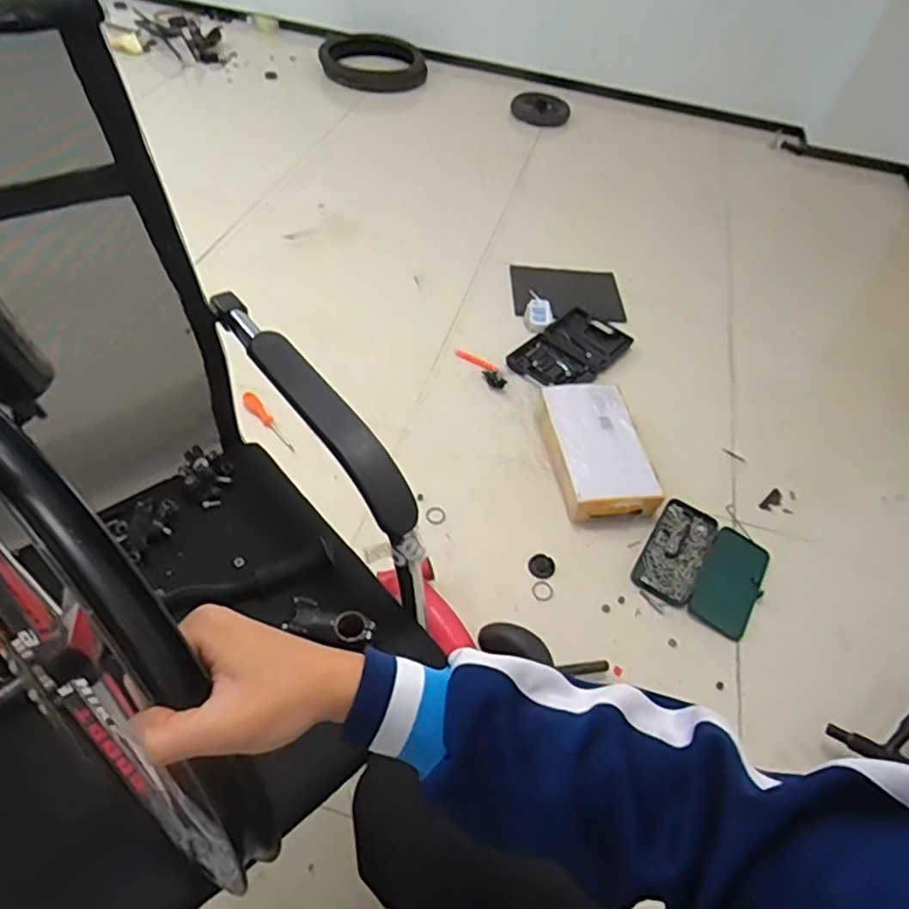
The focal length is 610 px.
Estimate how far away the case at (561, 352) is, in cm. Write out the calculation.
Edges: (506, 363), (632, 339)
Physical span across the view ≈ 36.2 cm
Span in pixels = sqrt((632 - 506)^2 + (363 - 339)^2) = 128 px
Depth = focal length * physical span / span in pixels = 610 * 36.2 / 128 = 172.5 cm
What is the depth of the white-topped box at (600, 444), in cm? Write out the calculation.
Edges: (575, 384), (620, 516)
Physical span across the view ≈ 32.8 cm
Span in pixels = sqrt((620 - 575)^2 + (516 - 384)^2) = 139 px
Depth = focal length * physical span / span in pixels = 610 * 32.8 / 139 = 143.9 cm
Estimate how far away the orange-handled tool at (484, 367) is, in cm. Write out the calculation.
Edges: (459, 349), (503, 389)
Physical span across the view ≈ 16.0 cm
Span in pixels = sqrt((503 - 459)^2 + (389 - 349)^2) = 59 px
Depth = focal length * physical span / span in pixels = 610 * 16.0 / 59 = 165.4 cm
